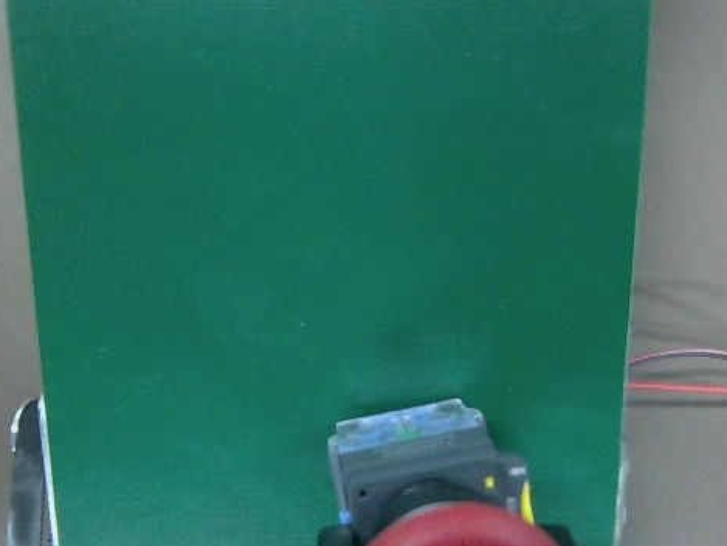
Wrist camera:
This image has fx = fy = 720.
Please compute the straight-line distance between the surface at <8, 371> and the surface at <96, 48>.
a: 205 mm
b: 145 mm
b
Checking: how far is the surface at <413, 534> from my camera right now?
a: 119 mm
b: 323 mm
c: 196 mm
a
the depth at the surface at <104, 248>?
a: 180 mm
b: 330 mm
a
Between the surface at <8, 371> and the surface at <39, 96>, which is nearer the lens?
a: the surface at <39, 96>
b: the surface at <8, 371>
a
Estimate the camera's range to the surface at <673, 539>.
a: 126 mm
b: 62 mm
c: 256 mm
c
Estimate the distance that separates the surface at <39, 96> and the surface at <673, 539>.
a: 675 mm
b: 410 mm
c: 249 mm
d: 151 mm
c
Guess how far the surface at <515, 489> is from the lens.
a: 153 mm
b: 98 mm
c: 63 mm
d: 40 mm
a
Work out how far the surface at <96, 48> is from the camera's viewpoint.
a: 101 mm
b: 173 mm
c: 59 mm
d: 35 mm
b
